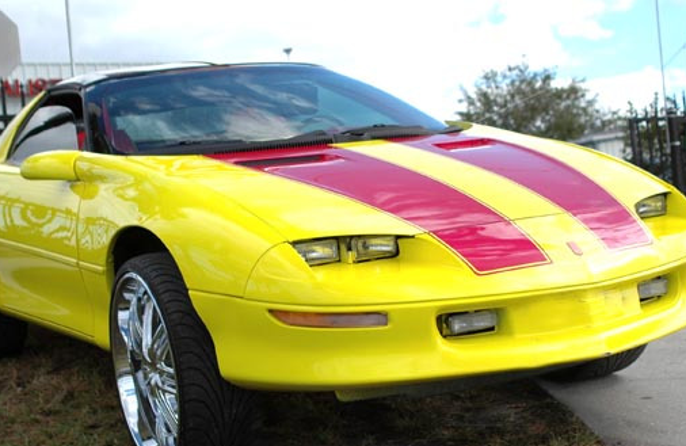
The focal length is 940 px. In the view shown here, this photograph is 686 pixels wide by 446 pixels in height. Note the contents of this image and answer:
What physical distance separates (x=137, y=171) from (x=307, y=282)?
0.91 meters

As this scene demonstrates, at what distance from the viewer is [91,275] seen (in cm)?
330

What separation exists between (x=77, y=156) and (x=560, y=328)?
184 cm

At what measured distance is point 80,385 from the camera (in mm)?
4183

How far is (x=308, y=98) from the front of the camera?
3878mm

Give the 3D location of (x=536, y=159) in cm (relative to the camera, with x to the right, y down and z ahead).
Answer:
(67, -22, 325)

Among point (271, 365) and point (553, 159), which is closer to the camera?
point (271, 365)

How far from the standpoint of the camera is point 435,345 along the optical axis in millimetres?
2472

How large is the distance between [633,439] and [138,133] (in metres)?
2.05

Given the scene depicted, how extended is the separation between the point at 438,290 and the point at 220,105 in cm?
157

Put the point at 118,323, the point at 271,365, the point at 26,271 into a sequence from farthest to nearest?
the point at 26,271 → the point at 118,323 → the point at 271,365

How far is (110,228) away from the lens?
10.2 feet

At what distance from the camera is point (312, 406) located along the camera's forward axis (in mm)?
3610

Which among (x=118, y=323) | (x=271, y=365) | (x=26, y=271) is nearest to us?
(x=271, y=365)

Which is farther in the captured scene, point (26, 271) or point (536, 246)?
point (26, 271)

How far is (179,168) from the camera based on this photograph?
300cm

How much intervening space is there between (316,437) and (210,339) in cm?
74

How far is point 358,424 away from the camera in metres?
3.37

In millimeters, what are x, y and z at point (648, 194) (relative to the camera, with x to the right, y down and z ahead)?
(1002, -93, 3087)

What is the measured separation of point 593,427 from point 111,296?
1.69 m

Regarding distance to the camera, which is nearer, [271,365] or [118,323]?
[271,365]

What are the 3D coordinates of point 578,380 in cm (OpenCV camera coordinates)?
(96, 64, 383)

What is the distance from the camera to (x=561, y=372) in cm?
384
